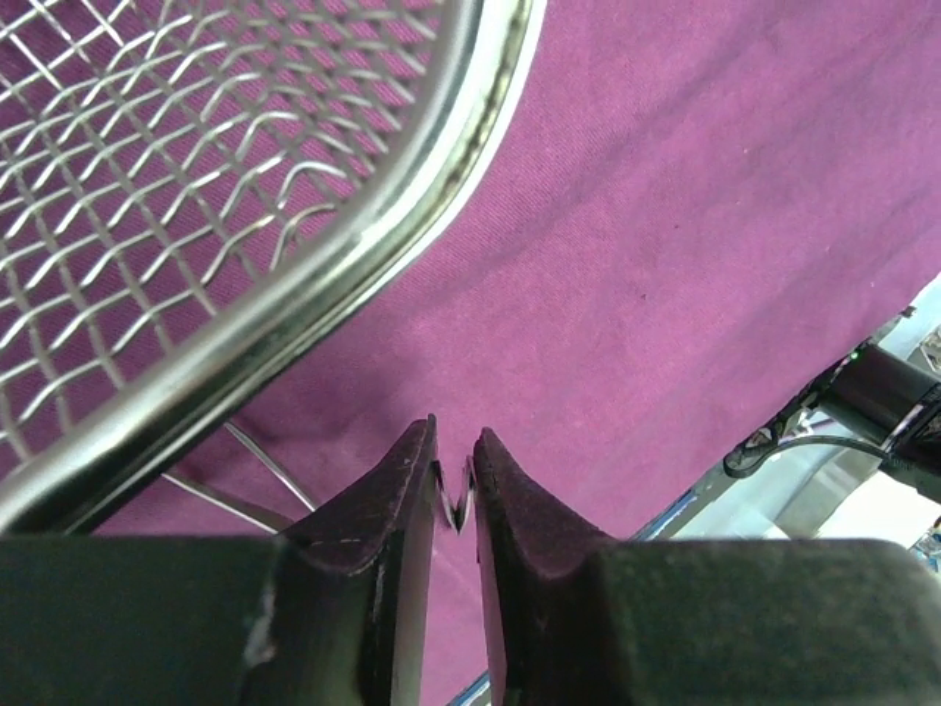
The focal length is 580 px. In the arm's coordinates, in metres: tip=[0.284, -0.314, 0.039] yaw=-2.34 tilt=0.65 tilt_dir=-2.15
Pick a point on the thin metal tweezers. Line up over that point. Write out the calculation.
Thin metal tweezers: at (458, 500)
Going straight down, the gripper lands at: (410, 384)
Error right in the image ~ 0.016 m
Error up in the image ~ -0.074 m
Image right, in the arm's axes = (cos(yaw), sin(yaw)) = (cos(-2.34), sin(-2.34)) = (-0.696, -0.718)
Image up, in the arm's axes = (-sin(yaw), cos(yaw)) = (0.718, -0.696)
Move = error right * image right + error up * image up = 0.016 * (-0.696, -0.718) + (-0.074) * (0.718, -0.696) = (-0.064, 0.040) m
Target = tip + move = (0.284, -0.314) + (-0.064, 0.040) = (0.220, -0.274) m
Length of the move = sqrt((-0.064)**2 + 0.040**2) = 0.075 m
Lined up before the move (within 0.02 m)? 0.075 >= 0.02, so no
